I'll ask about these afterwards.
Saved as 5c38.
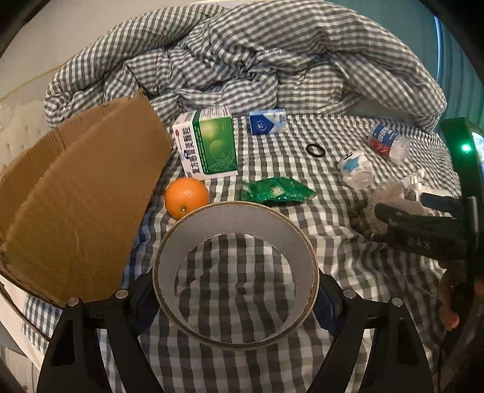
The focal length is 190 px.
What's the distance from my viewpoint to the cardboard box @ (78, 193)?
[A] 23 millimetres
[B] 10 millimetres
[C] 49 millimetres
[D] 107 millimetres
D
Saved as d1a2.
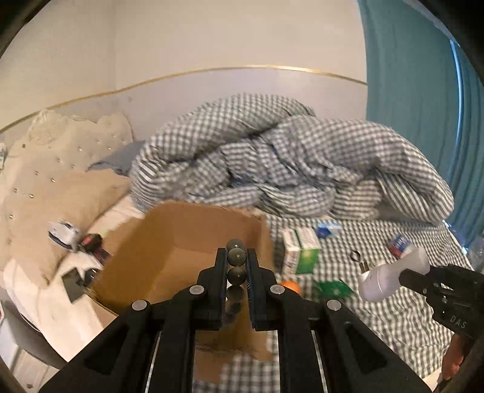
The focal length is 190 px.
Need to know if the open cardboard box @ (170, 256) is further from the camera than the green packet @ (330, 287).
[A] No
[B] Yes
B
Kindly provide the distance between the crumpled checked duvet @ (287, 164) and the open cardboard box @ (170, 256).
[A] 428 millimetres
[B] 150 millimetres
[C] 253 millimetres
A
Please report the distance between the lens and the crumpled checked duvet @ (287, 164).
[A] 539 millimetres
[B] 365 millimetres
A
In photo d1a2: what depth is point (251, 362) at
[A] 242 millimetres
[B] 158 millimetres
A
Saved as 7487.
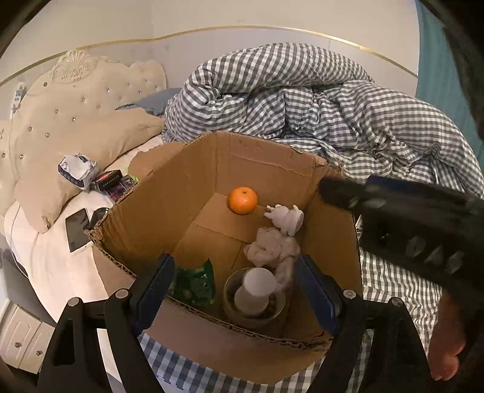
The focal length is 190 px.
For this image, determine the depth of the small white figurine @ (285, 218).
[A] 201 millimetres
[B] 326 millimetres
B
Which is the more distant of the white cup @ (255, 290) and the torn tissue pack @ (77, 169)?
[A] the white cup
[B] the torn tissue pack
B
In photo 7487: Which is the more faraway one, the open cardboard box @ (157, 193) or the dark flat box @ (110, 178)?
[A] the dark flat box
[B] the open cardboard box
A
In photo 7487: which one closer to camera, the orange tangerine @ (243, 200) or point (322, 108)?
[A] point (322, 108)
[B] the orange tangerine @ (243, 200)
B
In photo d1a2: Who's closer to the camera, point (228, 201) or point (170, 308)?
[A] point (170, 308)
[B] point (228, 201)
A
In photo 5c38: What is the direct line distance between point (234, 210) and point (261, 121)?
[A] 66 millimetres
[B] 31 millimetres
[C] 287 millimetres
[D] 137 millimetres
C
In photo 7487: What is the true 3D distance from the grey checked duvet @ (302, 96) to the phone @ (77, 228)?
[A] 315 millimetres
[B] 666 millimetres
B
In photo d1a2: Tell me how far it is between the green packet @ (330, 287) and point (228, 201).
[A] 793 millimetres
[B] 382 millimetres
B
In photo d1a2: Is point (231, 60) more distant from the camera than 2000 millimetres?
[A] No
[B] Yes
A
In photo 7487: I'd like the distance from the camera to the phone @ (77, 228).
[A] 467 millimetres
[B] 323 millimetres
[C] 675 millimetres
B
